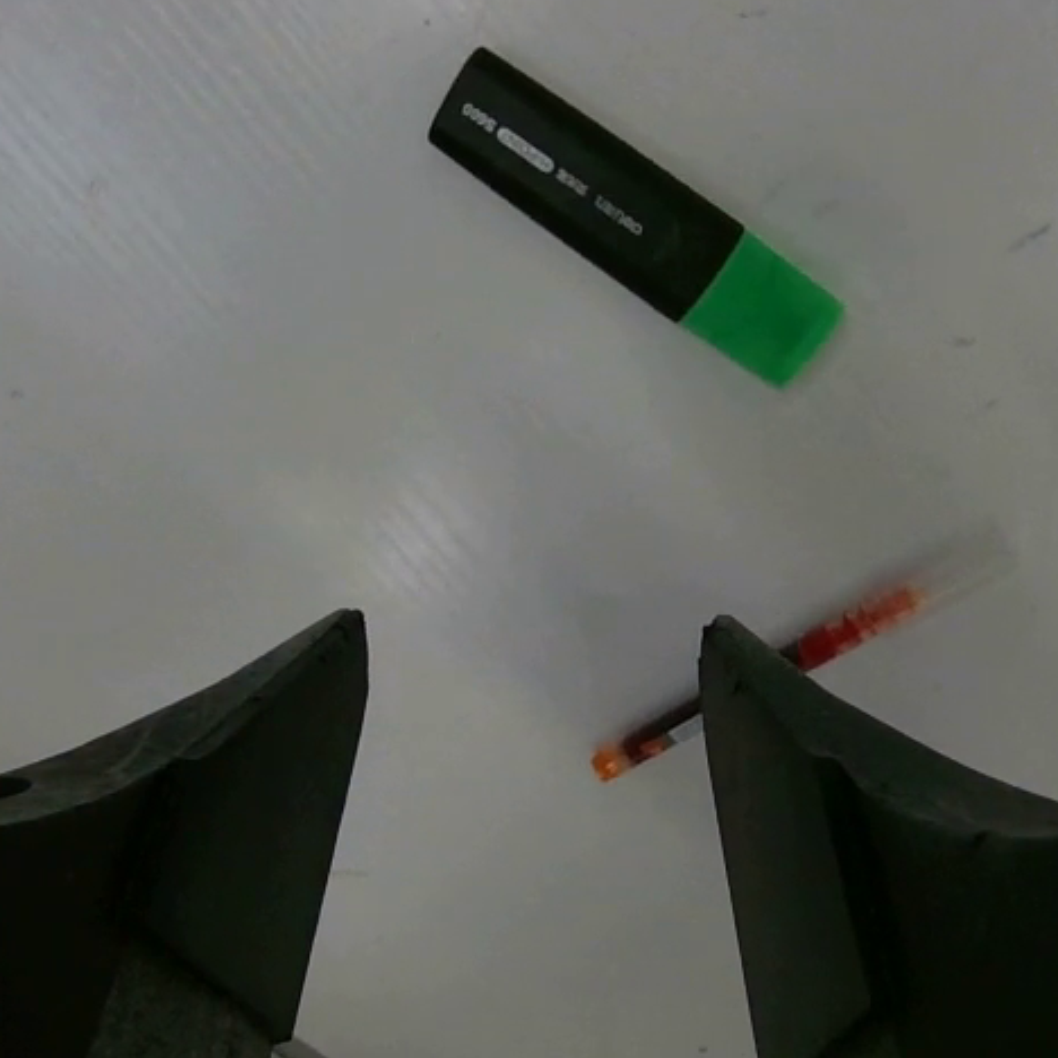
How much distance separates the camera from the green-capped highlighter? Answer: Approximately 20.0 centimeters
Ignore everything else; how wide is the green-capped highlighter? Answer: Approximately 2.6 centimeters
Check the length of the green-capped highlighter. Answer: Approximately 10.3 centimeters
